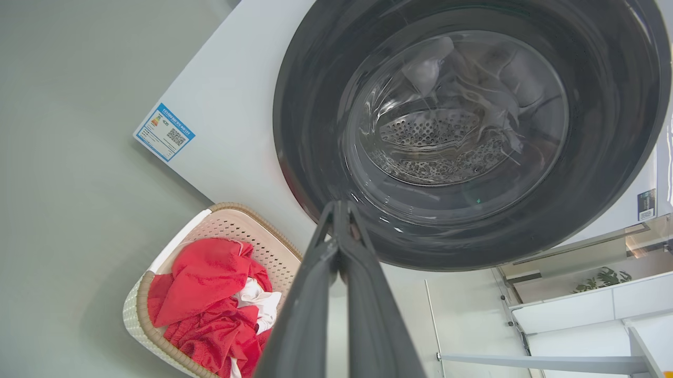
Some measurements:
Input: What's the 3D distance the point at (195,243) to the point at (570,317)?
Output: 162.3 in
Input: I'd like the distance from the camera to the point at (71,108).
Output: 16.4 in
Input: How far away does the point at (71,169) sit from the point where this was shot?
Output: 15.3 in
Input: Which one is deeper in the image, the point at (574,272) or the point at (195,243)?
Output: the point at (574,272)
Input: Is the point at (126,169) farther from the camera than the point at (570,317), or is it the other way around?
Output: the point at (570,317)
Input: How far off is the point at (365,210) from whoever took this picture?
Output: 17.7 in
